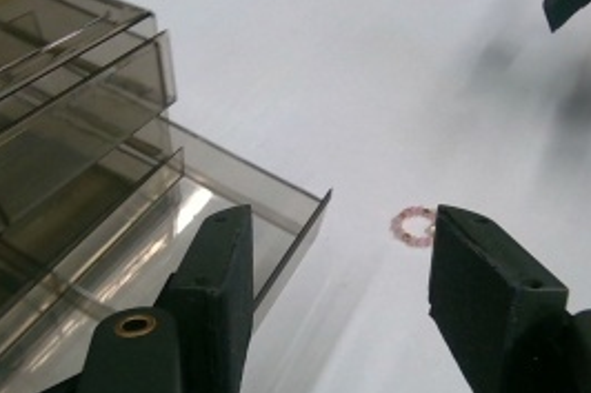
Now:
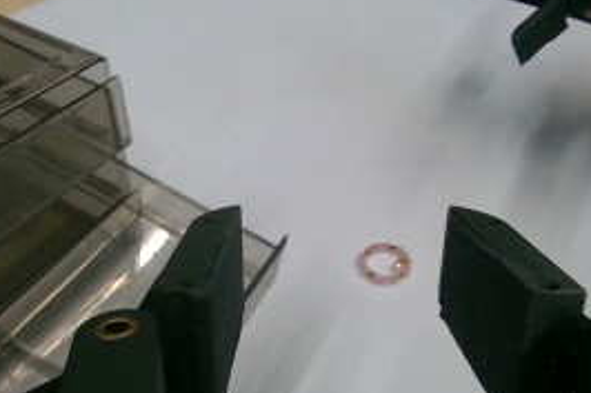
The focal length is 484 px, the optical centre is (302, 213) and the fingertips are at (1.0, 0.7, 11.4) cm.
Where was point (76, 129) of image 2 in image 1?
[123, 86]
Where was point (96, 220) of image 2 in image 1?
[135, 184]
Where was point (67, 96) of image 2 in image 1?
[114, 53]
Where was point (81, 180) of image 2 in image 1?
[125, 139]
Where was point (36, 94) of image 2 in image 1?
[81, 51]
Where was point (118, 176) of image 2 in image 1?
[160, 137]
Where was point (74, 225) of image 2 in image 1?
[118, 184]
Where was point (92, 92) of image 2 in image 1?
[140, 47]
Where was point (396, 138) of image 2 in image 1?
[426, 107]
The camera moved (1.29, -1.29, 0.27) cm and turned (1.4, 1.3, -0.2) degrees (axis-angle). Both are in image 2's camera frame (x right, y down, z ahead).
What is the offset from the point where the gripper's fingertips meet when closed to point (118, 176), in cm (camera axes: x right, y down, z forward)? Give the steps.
In image 1: (160, 137)
Lens distortion: small
With the camera's turn undone = (160, 137) rotated by (-1.4, -1.3, 0.2) degrees = (149, 148)
Parallax in x = 149 - 118 = 31 px
Pixels from centre = 149 - 302 = -153 px
Depth = (focal length * move right - pixels from centre * move ahead) / parallax = (484 * 1.29 - (-153) * 0.27) / 31 = (624.36 - (-41.31)) / 31 = 665.67 / 31 = 21.5 cm
Right of the camera = (x - centre x) * depth / focal length = (118 - 302) * 21.5 / 484 = -8.2 cm
Down from the camera = (y - centre y) * depth / focal length = (176 - 213) * 21.5 / 484 = -1.6 cm
From the fingertips = (right, down, depth) - fingertips = (-8.2, -1.6, 21.5) - (1.0, 0.7, 11.4) = (-9.2, -2.3, 10.1) cm
If I closed now, would that point be between the fingertips? no
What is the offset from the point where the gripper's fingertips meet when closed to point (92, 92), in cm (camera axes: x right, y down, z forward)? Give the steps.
In image 1: (140, 47)
Lens distortion: small
With the camera's turn undone = (140, 47) rotated by (-1.4, -1.3, 0.2) degrees = (130, 58)
Parallax in x = 130 - 92 = 38 px
Pixels from centre = 130 - 302 = -172 px
Depth = (focal length * move right - pixels from centre * move ahead) / parallax = (484 * 1.29 - (-172) * 0.27) / 38 = (624.36 - (-46.44)) / 38 = 670.8 / 38 = 17.7 cm
Right of the camera = (x - centre x) * depth / focal length = (92 - 302) * 17.7 / 484 = -7.7 cm
Down from the camera = (y - centre y) * depth / focal length = (92 - 213) * 17.7 / 484 = -4.4 cm
From the fingertips = (right, down, depth) - fingertips = (-7.7, -4.4, 17.7) - (1.0, 0.7, 11.4) = (-8.7, -5.1, 6.3) cm
If I closed now, would that point be between the fingertips? no
